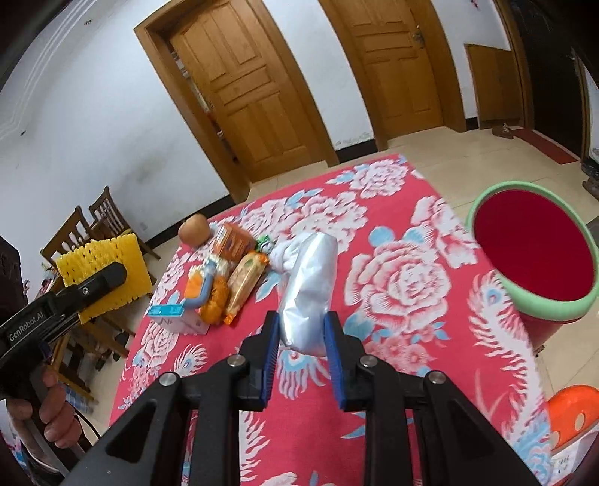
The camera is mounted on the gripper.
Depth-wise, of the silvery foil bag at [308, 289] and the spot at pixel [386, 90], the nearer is the silvery foil bag at [308, 289].
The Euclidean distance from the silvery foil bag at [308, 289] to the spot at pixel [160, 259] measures 228 centimeters.
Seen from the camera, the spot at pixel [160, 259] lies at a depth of 195 centimeters.
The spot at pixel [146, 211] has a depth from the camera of 195 centimeters.
